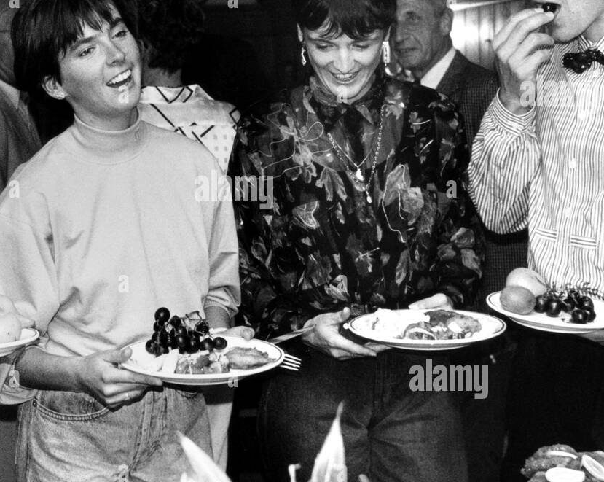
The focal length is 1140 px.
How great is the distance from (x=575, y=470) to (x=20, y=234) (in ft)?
3.91

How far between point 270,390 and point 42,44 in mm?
896

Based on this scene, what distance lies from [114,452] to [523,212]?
104cm

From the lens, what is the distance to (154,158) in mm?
2434

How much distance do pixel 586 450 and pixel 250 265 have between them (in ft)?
2.75

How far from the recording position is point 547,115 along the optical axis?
2.53 m

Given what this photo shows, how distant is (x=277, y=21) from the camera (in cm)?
250

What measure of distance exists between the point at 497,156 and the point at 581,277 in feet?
1.04

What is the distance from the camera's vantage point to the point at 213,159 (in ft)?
8.20

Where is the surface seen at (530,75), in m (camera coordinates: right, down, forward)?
(0.49, -0.36, 2.49)

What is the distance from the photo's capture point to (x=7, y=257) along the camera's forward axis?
7.74 feet

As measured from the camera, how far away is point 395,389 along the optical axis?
2.52 metres

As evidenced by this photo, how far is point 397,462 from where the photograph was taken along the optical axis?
2.50m

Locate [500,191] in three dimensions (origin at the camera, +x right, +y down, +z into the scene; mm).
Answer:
(439, -110, 2555)

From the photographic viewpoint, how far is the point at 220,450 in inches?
101

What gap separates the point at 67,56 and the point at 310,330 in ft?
2.55

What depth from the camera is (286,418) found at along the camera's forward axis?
2516 mm

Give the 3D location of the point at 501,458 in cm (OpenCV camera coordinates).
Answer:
(45, 49, 261)
